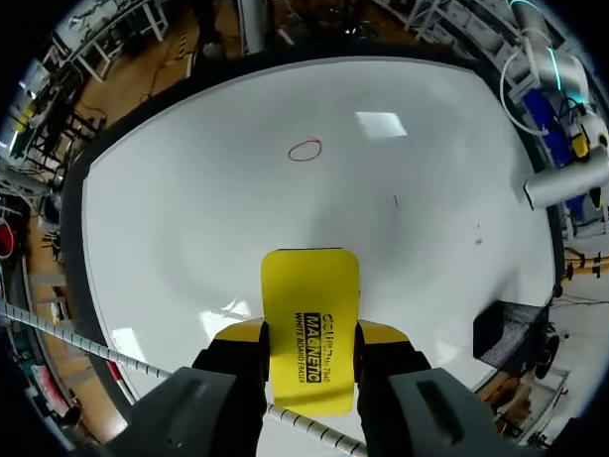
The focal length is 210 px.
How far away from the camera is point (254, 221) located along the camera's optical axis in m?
0.21

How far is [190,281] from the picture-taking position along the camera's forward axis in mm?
195

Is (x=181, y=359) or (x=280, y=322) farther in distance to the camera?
(x=181, y=359)

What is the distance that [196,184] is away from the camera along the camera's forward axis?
21.1 centimetres

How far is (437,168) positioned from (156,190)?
1.169 ft

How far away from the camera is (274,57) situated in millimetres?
242

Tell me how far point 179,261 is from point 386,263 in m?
0.22

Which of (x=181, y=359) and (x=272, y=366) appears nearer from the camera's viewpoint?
(x=272, y=366)

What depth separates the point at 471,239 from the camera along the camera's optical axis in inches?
8.27

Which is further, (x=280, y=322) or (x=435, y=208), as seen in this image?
(x=435, y=208)

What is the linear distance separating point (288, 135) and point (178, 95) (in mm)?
203

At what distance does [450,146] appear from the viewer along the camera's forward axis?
0.749 ft

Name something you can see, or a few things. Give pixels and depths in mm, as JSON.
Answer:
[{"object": "flat yellow eraser", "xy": [308, 321], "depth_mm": 91}]

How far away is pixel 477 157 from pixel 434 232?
0.550 ft

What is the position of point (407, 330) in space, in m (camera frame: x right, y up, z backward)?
(0.114, -0.114, -0.193)

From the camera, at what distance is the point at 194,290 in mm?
194

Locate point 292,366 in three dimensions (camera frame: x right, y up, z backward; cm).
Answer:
(-0.7, -6.8, -8.8)

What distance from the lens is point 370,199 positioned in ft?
0.70
